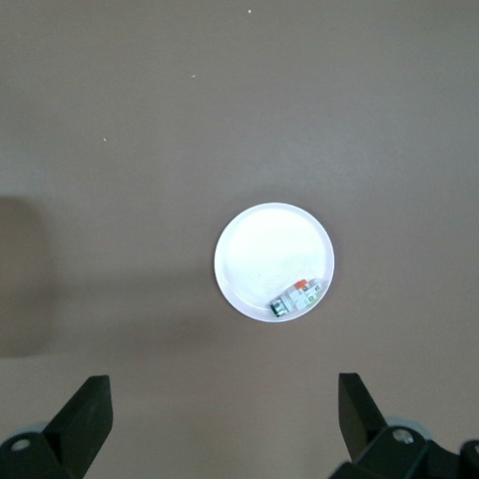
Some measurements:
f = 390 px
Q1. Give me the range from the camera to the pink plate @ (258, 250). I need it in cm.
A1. about 61 cm

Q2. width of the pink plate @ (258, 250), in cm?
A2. about 19 cm

